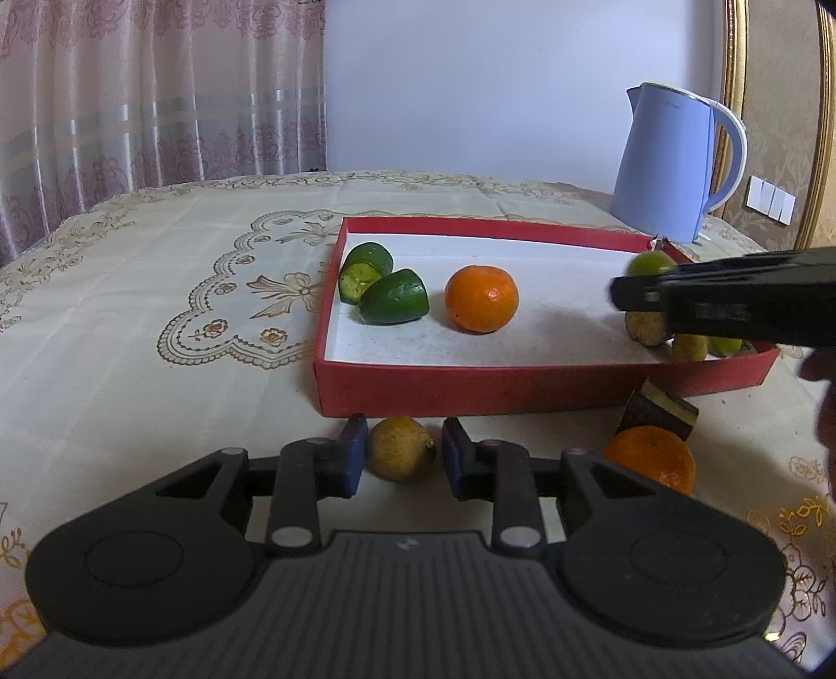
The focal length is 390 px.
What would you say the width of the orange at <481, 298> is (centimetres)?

4.6 centimeters.

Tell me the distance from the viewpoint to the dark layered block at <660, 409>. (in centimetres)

14.6 centimeters.

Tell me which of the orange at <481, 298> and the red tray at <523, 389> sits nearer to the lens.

The red tray.

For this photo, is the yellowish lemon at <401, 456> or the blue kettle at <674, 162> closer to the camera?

The yellowish lemon.

